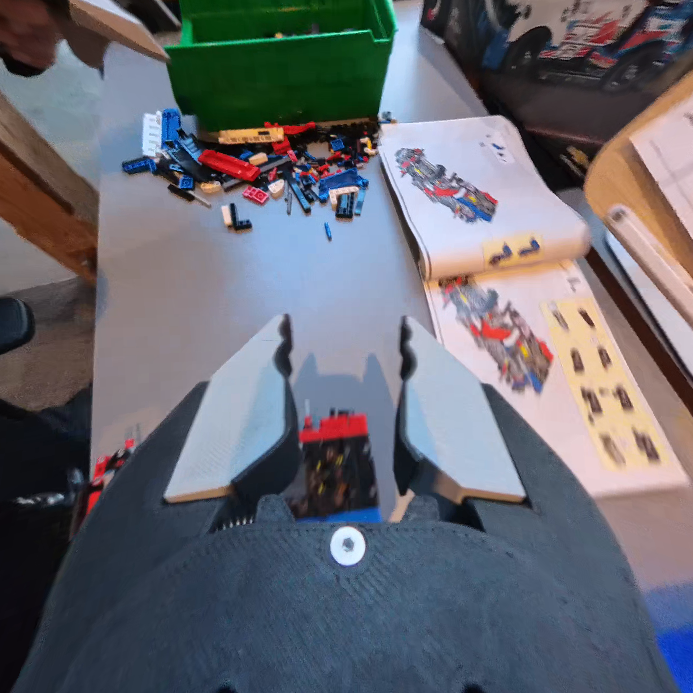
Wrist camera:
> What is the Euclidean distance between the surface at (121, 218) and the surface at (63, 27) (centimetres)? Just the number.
17.9
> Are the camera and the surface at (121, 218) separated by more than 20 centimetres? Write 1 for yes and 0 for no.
1
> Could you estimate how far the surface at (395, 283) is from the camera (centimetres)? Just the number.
34.6
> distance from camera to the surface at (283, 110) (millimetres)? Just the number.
421
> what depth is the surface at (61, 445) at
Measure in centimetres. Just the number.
34.4
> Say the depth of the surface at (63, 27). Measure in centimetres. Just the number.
23.6
